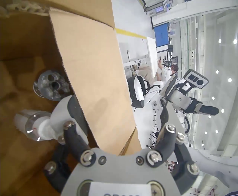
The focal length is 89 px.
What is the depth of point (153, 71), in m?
1.41
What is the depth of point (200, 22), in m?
5.19
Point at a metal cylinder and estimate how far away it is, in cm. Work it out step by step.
Location: (51, 87)
Edges: (44, 97), (62, 76)
Apparent span = √((62 − 44)² + (97 − 76)²) = 28 px
Actual span ≈ 5.6 cm
Distance = focal length × actual span / apparent span = 89 × 5.6 / 28 = 17.8 cm
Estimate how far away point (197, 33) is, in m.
5.59
